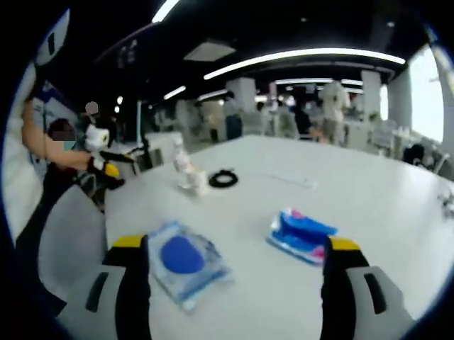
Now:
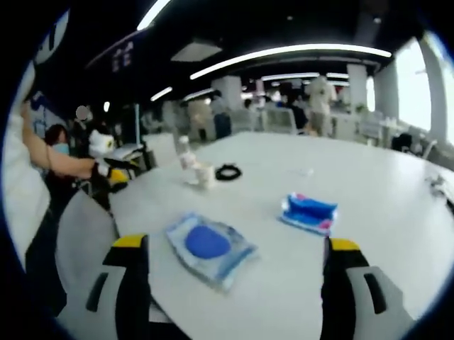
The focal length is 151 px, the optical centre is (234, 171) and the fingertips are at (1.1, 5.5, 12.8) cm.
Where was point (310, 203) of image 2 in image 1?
[305, 224]
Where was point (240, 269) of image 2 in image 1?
[206, 292]
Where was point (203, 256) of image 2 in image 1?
[174, 270]
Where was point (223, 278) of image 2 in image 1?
[185, 299]
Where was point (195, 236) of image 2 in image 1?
[171, 247]
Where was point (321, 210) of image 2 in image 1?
[317, 233]
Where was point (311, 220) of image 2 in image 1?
[304, 245]
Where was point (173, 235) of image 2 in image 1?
[151, 242]
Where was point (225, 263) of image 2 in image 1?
[193, 282]
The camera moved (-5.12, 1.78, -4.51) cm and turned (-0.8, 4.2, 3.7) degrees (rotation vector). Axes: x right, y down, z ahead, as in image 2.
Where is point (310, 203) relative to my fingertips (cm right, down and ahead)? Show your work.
In image 1: (305, 224)
Lens distortion: noticeable, but triangulation still works here
With the camera's turn undone = (305, 224) rotated by (0.8, -4.2, -3.7) degrees = (295, 216)
Parallax in x = 295 - 310 = -15 px
Pixels from centre = 295 - 234 = 61 px
Depth = (focal length × move right - pixels from centre × move ahead) / parallax = (151 × (-5.12) - 61 × (-4.51)) / (-15) = (-773.12 - (-275.11)) / (-15) = -498.01 / (-15) = 33.2 cm
Right of the camera ≈ 18.6 cm
Down from the camera ≈ 7.8 cm
Offset = (right, down, depth) - fingertips = (18.6, 7.8, 33.2) - (1.1, 5.5, 12.8) = (17.5, 2.3, 20.4) cm
If I closed now, would that point be between the fingertips? no
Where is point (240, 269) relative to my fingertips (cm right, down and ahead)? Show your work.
In image 1: (206, 292)
Lens distortion: too large to triangulate
Depth ≈ 23.1 cm
Right of the camera ≈ 1.0 cm
Down from the camera ≈ 17.6 cm
Offset = (right, down, depth) - fingertips = (1.0, 17.6, 23.1) - (1.1, 5.5, 12.8) = (-0.1, 12.1, 10.3) cm
If I closed now, would that point be between the fingertips? no
